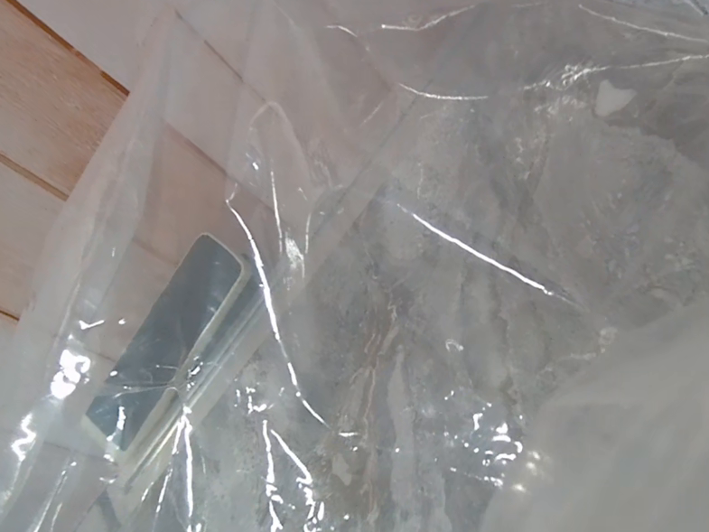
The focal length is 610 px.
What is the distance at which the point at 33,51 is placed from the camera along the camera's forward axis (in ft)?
1.20

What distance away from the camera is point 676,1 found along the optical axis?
0.26 m

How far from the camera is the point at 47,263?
41.0cm

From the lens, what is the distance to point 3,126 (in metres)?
0.37

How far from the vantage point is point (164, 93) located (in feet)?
1.29

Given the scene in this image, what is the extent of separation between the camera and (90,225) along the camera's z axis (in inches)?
15.77
